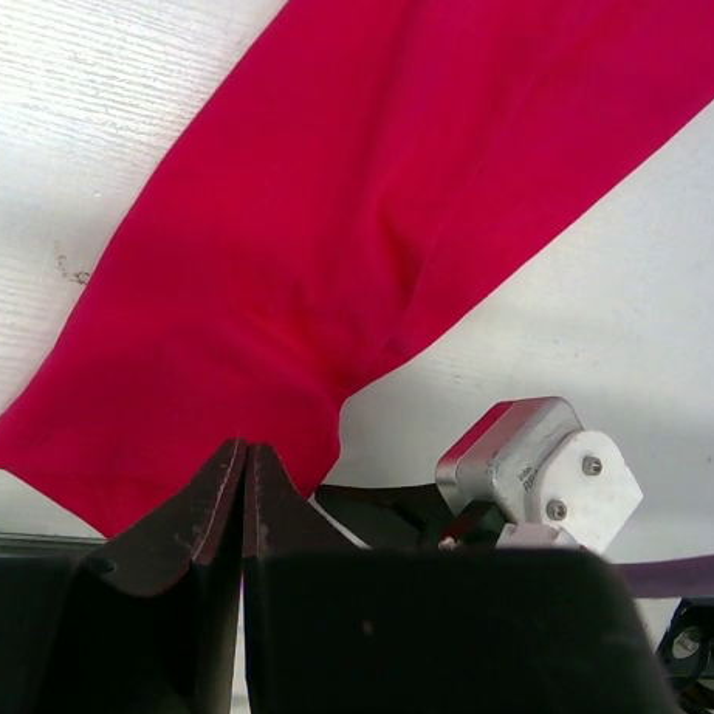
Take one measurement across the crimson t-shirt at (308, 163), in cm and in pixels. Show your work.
Physical size ≈ 16.9 cm
Opposite edges: (226, 77), (458, 318)
Size in the image = √((458 − 226)² + (318 − 77)²) = 335 px
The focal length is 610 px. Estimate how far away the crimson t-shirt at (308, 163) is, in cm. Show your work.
Distance = focal length × physical size / size in the image = 610 × 16.9 / 335 = 30.8 cm
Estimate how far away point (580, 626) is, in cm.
3.2
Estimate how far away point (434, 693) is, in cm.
3.0
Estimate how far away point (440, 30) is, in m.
0.28
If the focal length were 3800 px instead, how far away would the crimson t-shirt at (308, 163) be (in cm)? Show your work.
Distance = focal length × physical size / size in the image = 3800 × 16.9 / 335 = 191.7 cm
